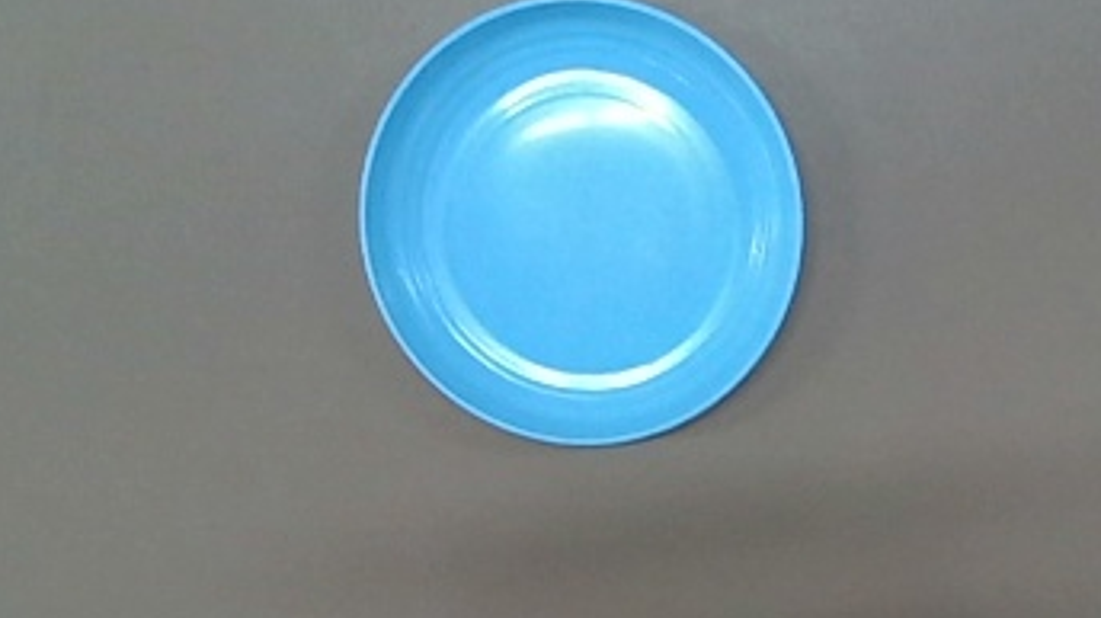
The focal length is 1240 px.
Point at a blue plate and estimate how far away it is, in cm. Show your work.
Location: (580, 216)
Edge pixels: (360, 220), (801, 220)
Apparent size = 801 − 360 = 441 px
Physical size ≈ 19.7 cm
Distance = focal length × physical size ÷ apparent size = 1240 × 19.7 ÷ 441 = 55.4 cm
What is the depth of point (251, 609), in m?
0.617
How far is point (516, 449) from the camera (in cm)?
59.7
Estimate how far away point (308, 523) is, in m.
0.607
